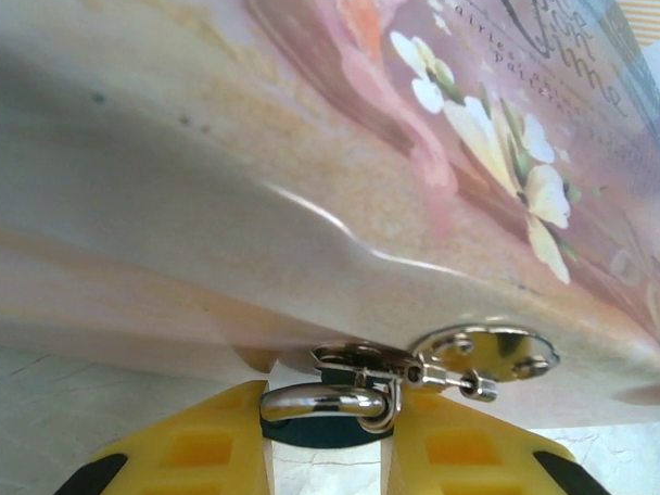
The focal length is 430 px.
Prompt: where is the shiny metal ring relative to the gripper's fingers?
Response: the metal ring is between the two gripper fingers.

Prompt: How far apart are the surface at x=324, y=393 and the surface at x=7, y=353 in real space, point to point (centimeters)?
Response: 7.9cm.

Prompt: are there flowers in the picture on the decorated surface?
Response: yes, there are

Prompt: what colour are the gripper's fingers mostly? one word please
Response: yellow

